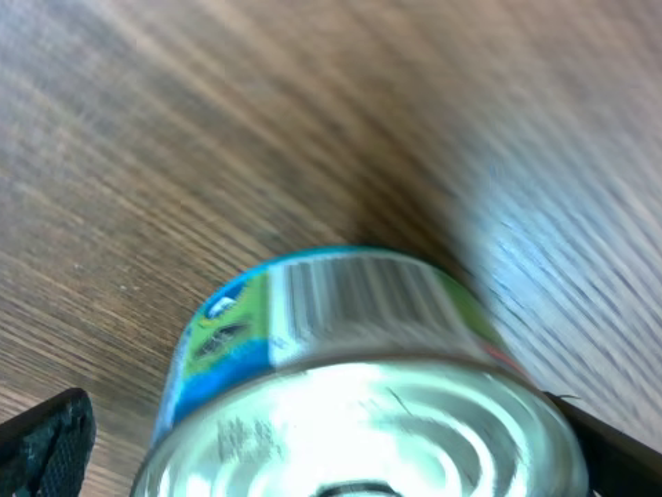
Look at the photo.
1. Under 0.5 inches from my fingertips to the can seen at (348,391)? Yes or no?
No
